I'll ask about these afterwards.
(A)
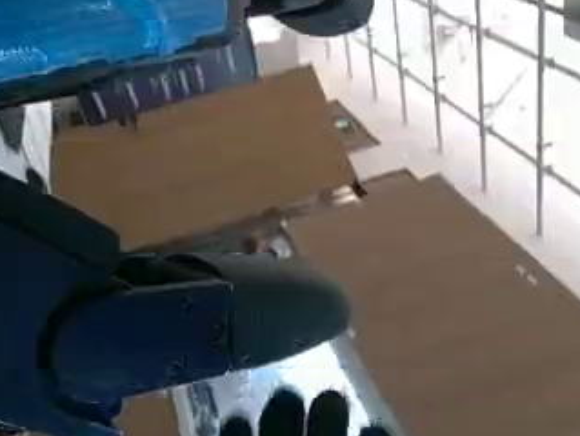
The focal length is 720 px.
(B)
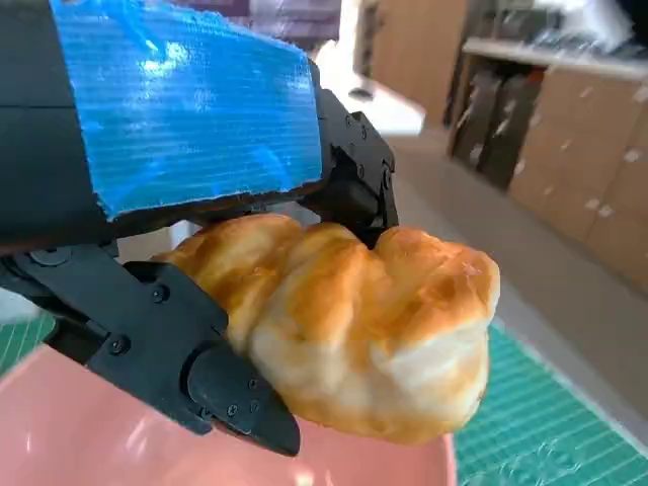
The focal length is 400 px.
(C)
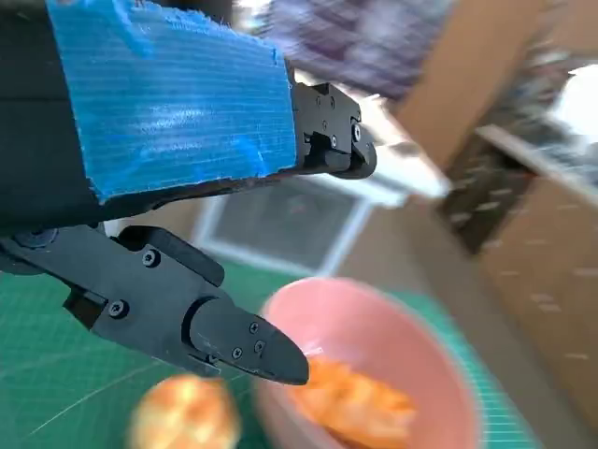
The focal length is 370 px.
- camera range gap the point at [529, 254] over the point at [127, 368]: 188 cm
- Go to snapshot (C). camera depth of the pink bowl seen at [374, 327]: 41 cm
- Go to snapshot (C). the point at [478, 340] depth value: 191 cm
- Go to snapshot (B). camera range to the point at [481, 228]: 219 cm
